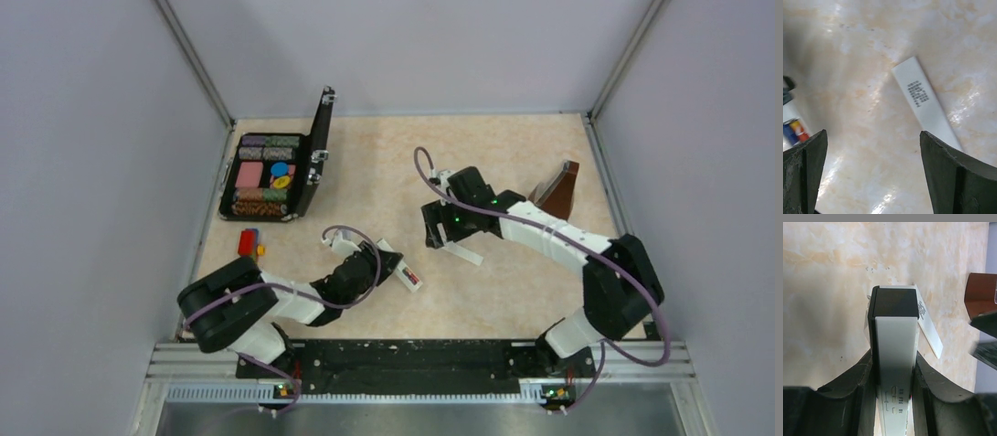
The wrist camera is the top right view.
From the wrist camera view, is the barcoded white strip at column 925, row 100 on the gripper's left side?
Nope.
How far forward until the jaws are level with the barcoded white strip at column 925, row 100 (millimetres)? No need to be exact.
62 mm.
